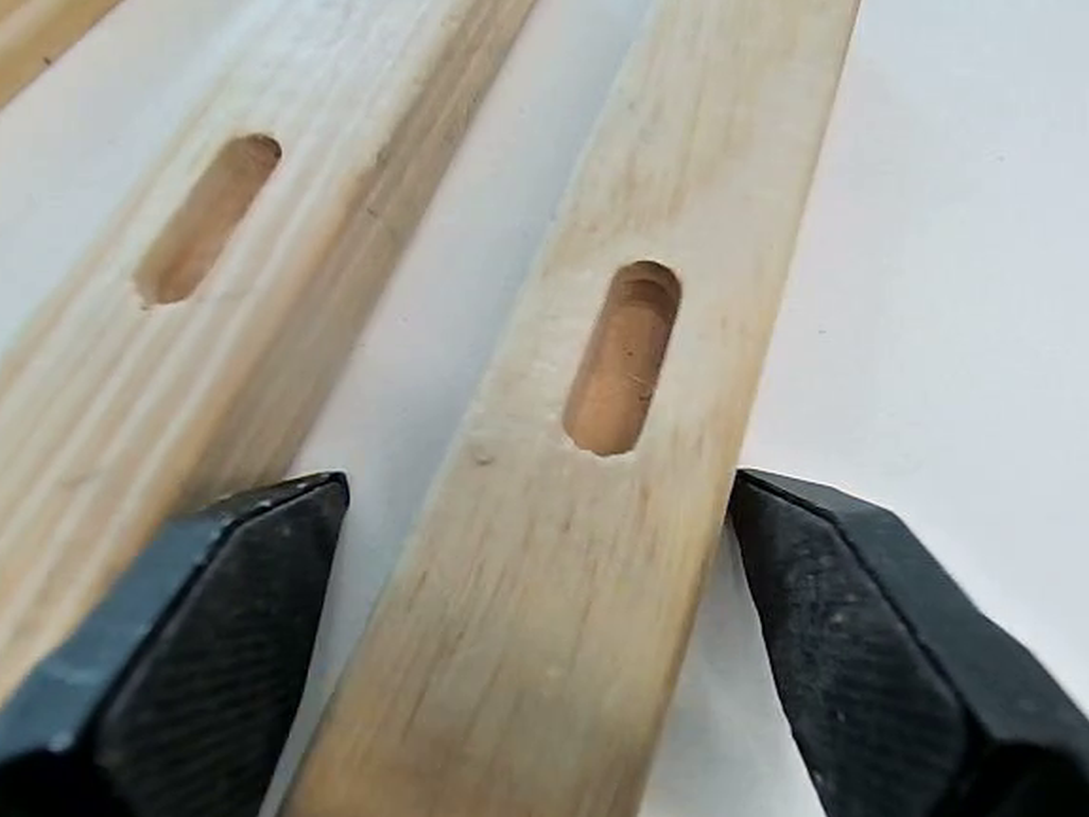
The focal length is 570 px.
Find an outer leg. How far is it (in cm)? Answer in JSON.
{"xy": [641, 167], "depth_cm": 9.7}
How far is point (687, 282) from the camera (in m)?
0.091
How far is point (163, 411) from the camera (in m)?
0.089
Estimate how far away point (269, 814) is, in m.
0.080
